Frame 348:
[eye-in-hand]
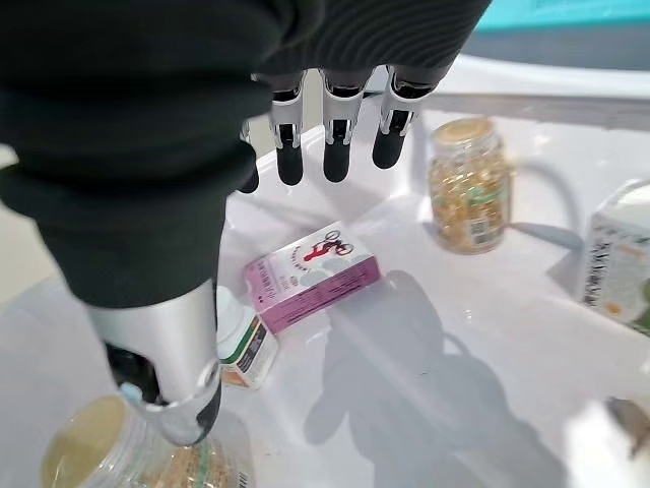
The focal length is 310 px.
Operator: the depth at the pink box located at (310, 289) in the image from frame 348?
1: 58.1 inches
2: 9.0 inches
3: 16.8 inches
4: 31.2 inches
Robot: 2
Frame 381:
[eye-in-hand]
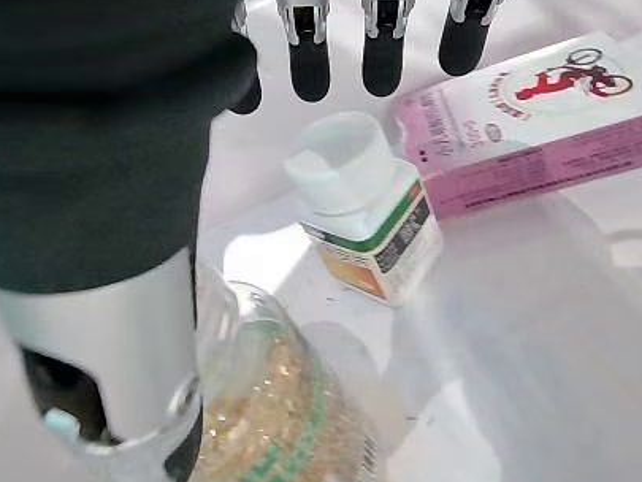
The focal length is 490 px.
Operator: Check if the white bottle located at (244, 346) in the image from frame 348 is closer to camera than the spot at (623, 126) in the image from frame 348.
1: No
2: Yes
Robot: 1
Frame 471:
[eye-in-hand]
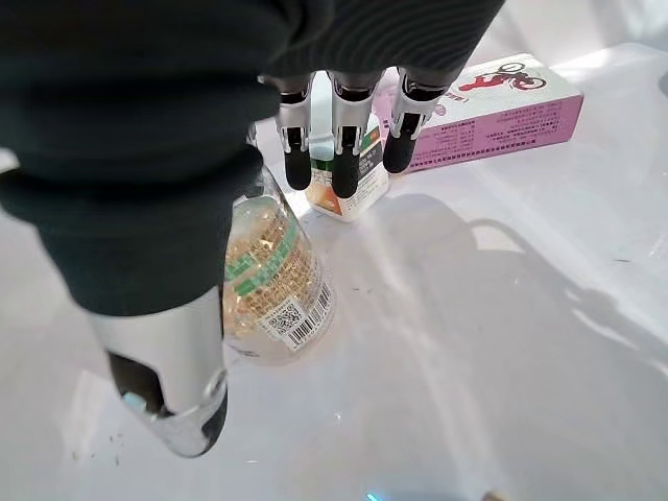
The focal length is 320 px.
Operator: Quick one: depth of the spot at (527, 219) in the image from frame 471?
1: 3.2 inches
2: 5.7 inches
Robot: 2
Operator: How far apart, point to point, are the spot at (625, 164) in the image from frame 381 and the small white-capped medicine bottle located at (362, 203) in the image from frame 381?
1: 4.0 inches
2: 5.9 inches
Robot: 1
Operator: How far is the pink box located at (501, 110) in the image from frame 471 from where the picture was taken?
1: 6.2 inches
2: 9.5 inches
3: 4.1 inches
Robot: 1
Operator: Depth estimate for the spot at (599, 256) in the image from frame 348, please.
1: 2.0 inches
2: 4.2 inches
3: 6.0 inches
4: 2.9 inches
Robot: 3
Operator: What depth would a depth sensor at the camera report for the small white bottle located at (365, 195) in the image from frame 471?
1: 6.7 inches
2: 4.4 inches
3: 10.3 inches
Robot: 1
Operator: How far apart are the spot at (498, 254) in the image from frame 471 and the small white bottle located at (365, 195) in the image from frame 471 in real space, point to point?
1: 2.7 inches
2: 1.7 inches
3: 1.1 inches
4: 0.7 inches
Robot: 1
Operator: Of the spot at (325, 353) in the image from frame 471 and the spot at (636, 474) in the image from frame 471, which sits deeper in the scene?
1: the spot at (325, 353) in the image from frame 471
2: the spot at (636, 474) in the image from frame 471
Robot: 1
